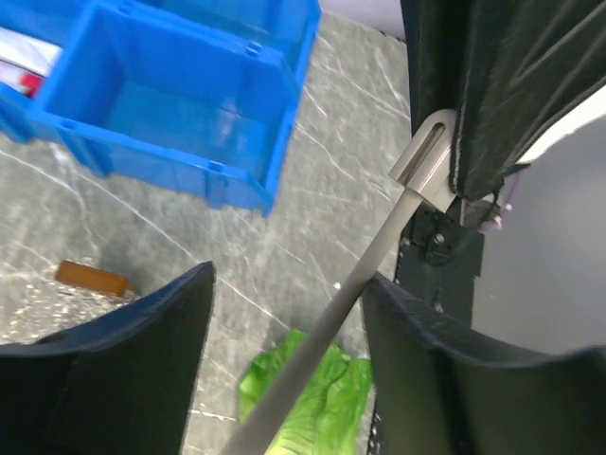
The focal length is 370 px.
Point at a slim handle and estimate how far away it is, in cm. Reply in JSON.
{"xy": [360, 284], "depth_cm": 12.6}
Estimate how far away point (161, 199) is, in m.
0.445
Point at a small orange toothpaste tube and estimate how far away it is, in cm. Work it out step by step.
Location: (90, 278)
Endpoints: (95, 292), (101, 269)
Size in pixels = sqrt((101 - 95)^2 + (292 - 269)^2) = 24 px
Physical size: about 2.1 cm
Depth = focal length * physical size / size in pixels = 370 * 2.1 / 24 = 32.4 cm
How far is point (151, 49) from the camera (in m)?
0.417
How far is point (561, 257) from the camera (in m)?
0.559
